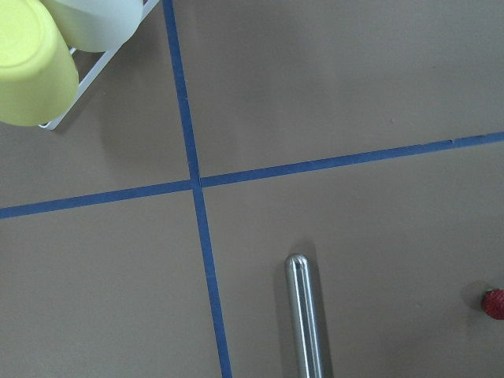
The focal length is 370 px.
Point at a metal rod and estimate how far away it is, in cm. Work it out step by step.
Position in the image: (296, 263)
Opposite edges: (292, 318), (314, 315)
Size in the image = √((314 - 292)² + (318 - 315)²) = 22 px
Actual size ≈ 2.2 cm
Distance = focal length · actual size / size in the image = 370 · 2.2 / 22 = 37.0 cm
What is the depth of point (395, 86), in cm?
37.3
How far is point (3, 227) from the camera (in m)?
0.349
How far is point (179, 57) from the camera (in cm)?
35.8
